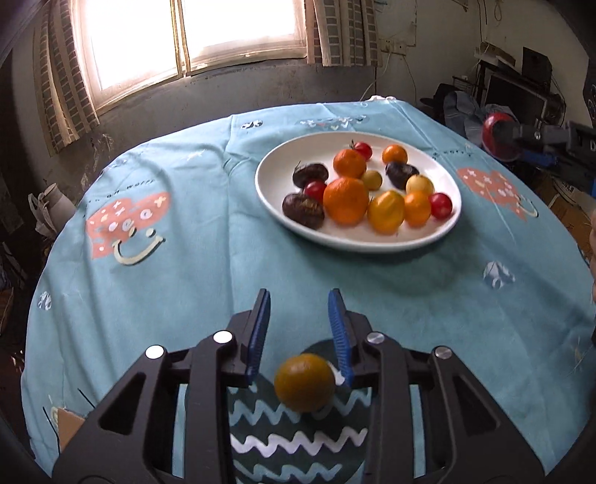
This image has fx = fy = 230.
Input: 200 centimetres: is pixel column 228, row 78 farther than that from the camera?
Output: nope
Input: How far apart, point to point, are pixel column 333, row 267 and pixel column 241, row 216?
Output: 12.2 centimetres
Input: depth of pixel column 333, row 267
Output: 20.6 centimetres
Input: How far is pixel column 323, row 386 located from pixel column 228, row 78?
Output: 109.6 centimetres
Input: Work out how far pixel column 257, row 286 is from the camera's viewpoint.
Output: 19.6 centimetres
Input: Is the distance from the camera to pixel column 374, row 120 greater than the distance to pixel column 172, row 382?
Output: yep
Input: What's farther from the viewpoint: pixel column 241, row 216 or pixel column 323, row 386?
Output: pixel column 241, row 216
